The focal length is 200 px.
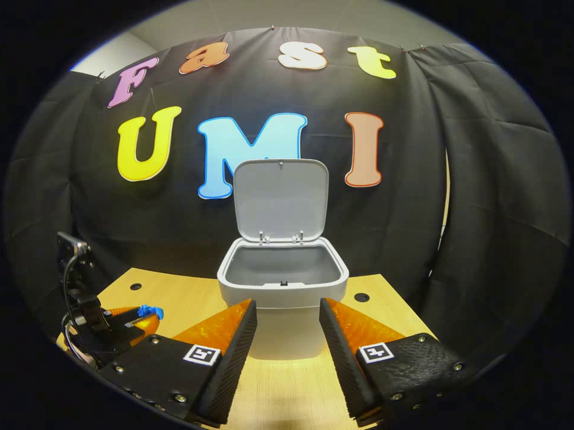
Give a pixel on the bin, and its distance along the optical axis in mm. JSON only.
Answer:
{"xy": [283, 322], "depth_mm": 250}

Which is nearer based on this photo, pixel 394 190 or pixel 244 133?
pixel 244 133

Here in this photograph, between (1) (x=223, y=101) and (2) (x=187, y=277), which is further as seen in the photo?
(2) (x=187, y=277)

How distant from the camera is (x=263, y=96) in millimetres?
494

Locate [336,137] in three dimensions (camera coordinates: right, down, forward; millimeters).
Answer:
(157, -278, 542)

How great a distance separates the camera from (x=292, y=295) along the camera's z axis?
0.228 meters

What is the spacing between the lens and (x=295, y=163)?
1.159 feet

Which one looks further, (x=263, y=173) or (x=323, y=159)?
(x=323, y=159)

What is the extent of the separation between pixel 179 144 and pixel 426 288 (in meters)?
1.081

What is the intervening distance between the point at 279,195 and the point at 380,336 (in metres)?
0.328

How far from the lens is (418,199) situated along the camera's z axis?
573mm

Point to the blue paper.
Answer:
[150,310]

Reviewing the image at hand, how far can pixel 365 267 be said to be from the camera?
2.185ft

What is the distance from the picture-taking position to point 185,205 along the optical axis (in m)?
0.558

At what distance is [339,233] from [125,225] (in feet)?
2.716

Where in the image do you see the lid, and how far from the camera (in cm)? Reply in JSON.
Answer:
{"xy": [280, 197], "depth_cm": 37.5}

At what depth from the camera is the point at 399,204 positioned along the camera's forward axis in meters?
0.604

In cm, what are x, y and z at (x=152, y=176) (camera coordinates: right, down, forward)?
(-44.4, -14.8, 50.3)

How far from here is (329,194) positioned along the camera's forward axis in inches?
23.29

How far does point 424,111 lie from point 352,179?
0.471 meters
